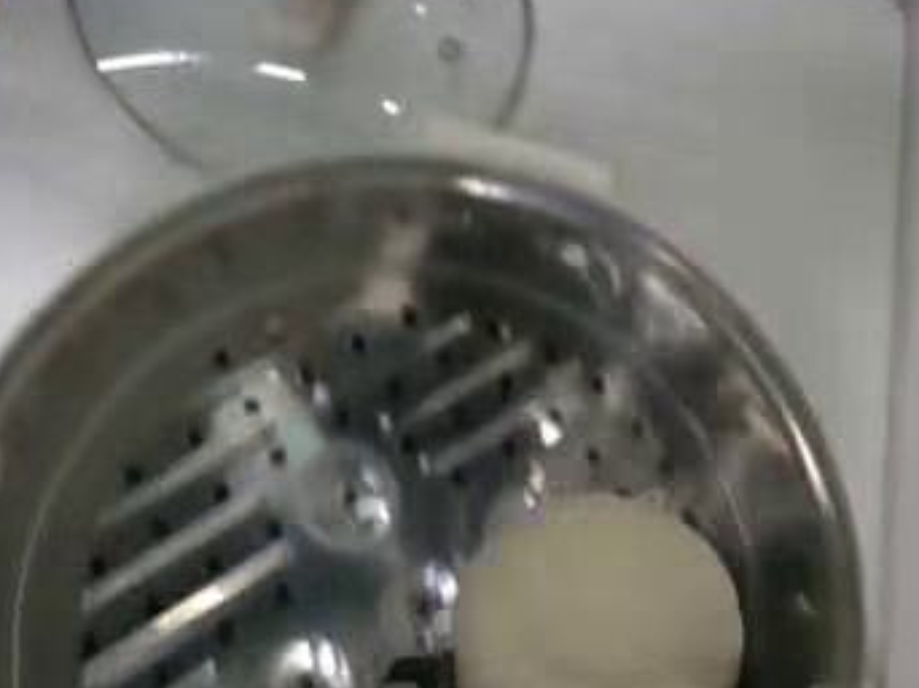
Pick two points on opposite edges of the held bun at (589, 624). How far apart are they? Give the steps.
True size ≈ 7.3 cm
Edge pixels: (460, 624), (742, 624)
Size in pixels = 742 - 460 = 282 px
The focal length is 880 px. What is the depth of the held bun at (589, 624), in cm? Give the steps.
Distance = focal length · true size / size in pixels = 880 · 7.3 / 282 = 22.8 cm
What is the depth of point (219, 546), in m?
0.330
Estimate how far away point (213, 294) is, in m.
0.336
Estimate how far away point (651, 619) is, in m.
0.224
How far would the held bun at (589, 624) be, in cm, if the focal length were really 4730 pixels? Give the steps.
Distance = focal length · true size / size in pixels = 4730 · 7.3 / 282 = 122.4 cm
